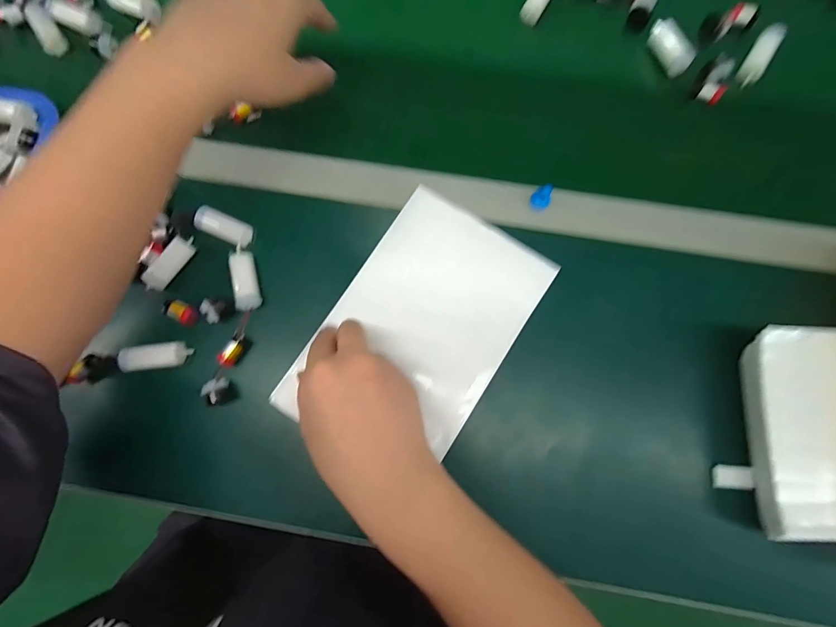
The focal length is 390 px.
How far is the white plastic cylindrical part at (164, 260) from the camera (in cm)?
35.7
